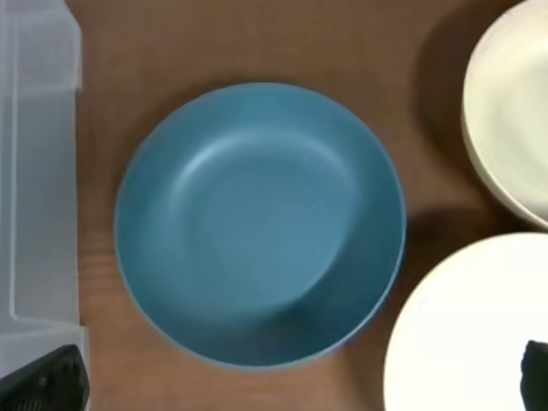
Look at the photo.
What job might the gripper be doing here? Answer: Possibly sorting or moving dishes.
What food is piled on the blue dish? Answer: None, it's empty.
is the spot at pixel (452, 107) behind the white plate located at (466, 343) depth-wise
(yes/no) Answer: yes
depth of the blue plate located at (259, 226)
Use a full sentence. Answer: From the viewpoint of this photo, the blue plate located at (259, 226) is 13.8 inches away.
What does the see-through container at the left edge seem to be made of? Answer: It looks like it is made of translucent plastic.
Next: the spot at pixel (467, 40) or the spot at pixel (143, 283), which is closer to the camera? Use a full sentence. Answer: Measured from the camera, the closer of the spot at pixel (467, 40) and the spot at pixel (143, 283) is the spot at pixel (143, 283).
